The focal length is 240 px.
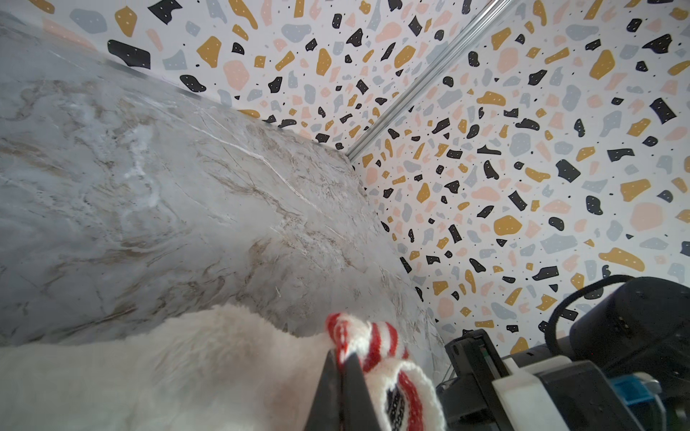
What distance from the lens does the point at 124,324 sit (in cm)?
24.5

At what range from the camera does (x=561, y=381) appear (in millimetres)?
117

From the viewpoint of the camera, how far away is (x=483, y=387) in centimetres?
18.0

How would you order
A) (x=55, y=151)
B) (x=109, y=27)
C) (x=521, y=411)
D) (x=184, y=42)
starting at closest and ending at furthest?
(x=521, y=411) < (x=55, y=151) < (x=109, y=27) < (x=184, y=42)

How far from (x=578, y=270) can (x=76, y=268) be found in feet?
3.133

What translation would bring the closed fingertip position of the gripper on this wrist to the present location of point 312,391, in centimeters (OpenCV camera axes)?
(-1.3, 2.5, 2.6)

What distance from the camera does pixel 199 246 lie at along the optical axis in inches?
13.32

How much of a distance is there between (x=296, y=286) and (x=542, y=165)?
0.718 m

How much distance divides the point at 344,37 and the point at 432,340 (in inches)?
29.79

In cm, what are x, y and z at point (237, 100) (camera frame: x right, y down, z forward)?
(-24.4, -28.0, 57.3)

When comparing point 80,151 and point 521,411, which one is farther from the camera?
point 80,151

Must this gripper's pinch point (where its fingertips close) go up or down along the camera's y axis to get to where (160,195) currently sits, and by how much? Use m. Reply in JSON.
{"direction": "up", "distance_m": 0.091}

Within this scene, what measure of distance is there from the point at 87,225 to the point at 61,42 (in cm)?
28.9

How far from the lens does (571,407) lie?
0.372 ft

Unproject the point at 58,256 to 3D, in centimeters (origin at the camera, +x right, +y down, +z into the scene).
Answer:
(-27.5, 2.6, 23.6)

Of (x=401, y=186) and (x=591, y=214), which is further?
(x=401, y=186)

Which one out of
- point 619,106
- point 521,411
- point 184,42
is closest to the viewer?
point 521,411

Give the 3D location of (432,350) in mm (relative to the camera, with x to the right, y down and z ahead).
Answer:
(243, 305, 643)

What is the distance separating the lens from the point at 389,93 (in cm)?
78.7

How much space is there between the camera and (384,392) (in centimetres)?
8.7

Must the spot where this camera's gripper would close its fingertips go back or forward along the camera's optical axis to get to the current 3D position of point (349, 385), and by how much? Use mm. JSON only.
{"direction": "back", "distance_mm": 21}

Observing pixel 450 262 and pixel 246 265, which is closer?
pixel 246 265

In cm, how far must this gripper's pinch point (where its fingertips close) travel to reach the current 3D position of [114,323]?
27.0

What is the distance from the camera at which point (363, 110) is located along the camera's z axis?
2.611 feet

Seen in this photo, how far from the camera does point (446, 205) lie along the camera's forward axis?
785 millimetres

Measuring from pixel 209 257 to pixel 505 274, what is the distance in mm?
760

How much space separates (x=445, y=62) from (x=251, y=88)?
595 mm
